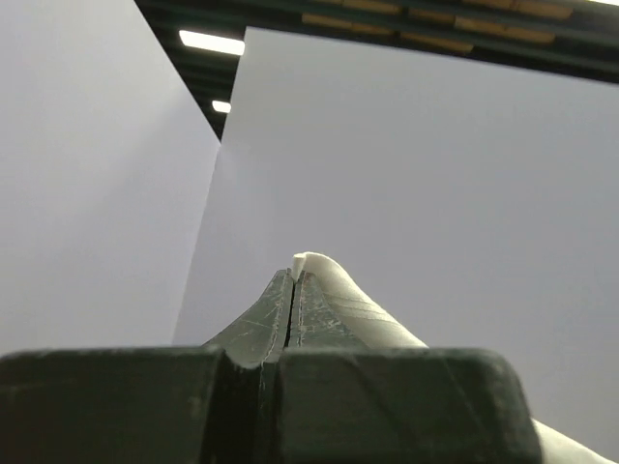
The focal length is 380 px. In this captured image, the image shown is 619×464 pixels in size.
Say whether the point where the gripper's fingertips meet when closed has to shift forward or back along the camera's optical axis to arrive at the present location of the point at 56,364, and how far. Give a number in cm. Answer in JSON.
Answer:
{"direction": "back", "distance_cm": 11.6}

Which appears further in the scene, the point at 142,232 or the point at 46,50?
the point at 142,232

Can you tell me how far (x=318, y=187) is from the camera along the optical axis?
0.809 metres

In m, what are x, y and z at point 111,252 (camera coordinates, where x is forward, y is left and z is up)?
(0.488, 0.260, -0.020)

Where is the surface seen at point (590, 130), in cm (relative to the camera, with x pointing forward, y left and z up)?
(81.1, -60.3, 23.1)

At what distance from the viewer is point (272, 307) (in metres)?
0.103

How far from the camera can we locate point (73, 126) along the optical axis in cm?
38.0

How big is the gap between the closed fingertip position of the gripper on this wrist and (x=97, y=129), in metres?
0.379

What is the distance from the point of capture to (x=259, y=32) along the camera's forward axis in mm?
901

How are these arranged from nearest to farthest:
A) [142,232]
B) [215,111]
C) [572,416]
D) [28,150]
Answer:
[28,150], [142,232], [572,416], [215,111]

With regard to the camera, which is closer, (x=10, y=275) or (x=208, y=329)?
(x=10, y=275)

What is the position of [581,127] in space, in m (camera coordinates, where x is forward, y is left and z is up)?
(0.814, -0.587, 0.240)

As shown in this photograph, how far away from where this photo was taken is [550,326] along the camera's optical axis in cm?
72.8

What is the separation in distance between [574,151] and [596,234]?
184mm

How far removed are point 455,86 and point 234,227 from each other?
0.585m

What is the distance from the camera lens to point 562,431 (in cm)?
68.6

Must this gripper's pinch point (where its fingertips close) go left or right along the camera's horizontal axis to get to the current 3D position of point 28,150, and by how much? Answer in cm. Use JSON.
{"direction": "left", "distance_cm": 24.4}

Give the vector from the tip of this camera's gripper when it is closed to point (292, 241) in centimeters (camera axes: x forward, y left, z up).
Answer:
(63.6, 3.5, 0.8)

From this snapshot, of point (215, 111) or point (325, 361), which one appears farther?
point (215, 111)

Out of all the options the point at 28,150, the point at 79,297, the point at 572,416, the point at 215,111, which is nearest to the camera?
the point at 28,150

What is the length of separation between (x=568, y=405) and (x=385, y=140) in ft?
2.053

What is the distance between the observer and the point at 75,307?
435 mm

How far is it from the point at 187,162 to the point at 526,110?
0.730 metres

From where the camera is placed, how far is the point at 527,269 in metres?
0.755

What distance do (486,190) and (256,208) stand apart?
488 mm

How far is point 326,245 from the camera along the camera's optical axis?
781 millimetres

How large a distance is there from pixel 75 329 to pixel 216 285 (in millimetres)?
341
